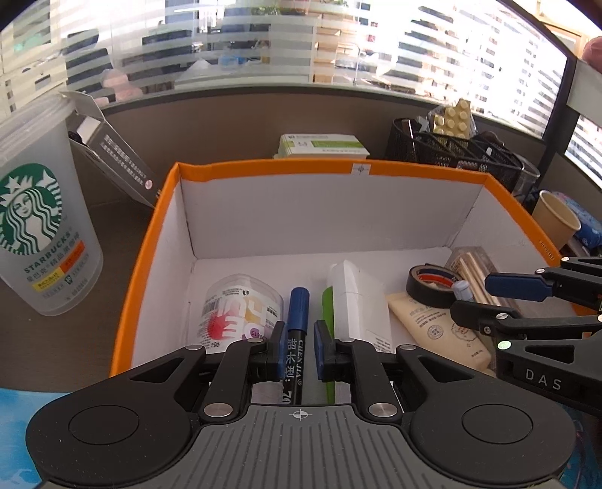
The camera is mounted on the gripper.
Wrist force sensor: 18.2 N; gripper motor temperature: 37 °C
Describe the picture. A black gripper is over an orange-rimmed white box holding a marker, a roll of tape and other small items, with a Starbucks cup to the left.
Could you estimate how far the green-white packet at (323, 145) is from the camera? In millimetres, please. 303 millimetres
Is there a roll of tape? Yes, there is a roll of black tape.
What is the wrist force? 18.2 N
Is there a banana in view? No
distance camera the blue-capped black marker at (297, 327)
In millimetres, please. 202 millimetres
